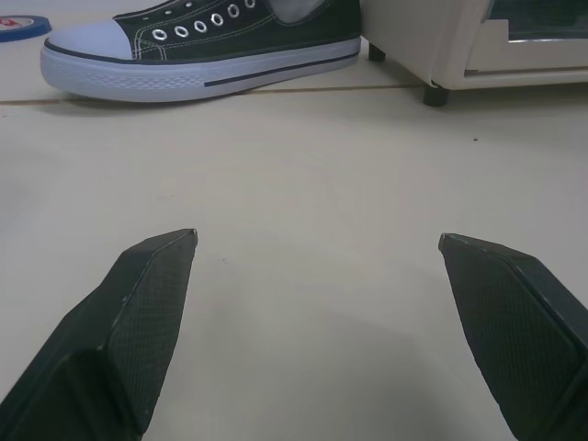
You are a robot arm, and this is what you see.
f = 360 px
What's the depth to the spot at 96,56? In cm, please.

Somewhere near 22.7 cm.

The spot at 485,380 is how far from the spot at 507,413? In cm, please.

Roughly 0.8 cm.

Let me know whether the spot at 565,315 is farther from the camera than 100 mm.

No.

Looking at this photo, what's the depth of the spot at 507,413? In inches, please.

Depth: 2.8 in.

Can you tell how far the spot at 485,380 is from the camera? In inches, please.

It's 3.1 in away.

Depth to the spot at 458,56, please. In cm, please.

Around 20.8 cm.

